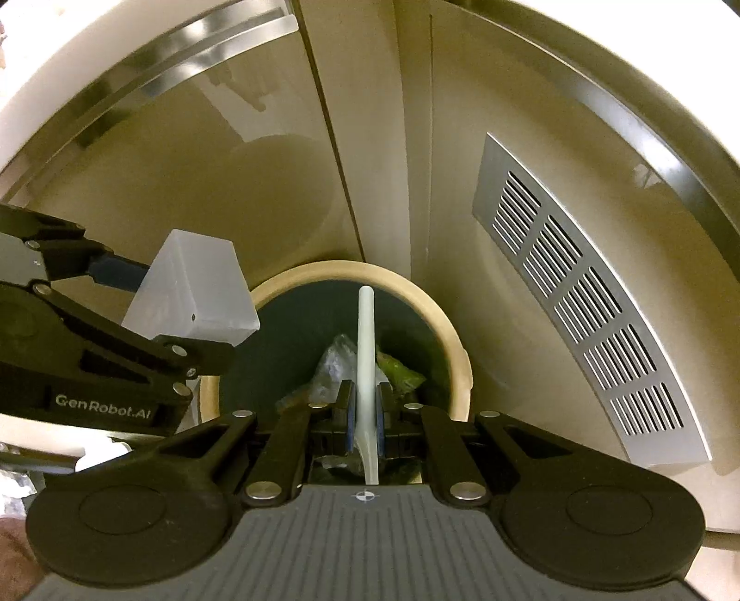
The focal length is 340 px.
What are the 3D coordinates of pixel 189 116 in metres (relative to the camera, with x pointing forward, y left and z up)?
(0.200, 0.131, 0.141)

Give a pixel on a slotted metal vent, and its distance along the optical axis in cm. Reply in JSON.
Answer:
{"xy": [582, 296], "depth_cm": 18.7}

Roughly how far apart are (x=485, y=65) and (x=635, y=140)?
0.335ft

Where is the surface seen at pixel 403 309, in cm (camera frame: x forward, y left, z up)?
(36.8, -3.7, -0.1)

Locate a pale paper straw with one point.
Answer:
(365, 347)

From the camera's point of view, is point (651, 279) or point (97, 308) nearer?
point (651, 279)

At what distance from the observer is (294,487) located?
59 mm

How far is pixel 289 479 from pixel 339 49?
10.62 inches

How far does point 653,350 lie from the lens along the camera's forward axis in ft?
0.46

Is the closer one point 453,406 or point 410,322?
point 453,406

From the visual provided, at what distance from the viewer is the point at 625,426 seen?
0.19 metres

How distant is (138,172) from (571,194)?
0.30 m

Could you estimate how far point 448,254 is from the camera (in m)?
0.36

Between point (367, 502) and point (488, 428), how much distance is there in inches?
1.63

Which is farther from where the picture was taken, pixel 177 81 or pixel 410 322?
pixel 410 322

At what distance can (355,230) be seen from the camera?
1.299ft

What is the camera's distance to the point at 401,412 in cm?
10.1

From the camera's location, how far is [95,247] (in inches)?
5.80

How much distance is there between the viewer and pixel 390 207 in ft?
1.27
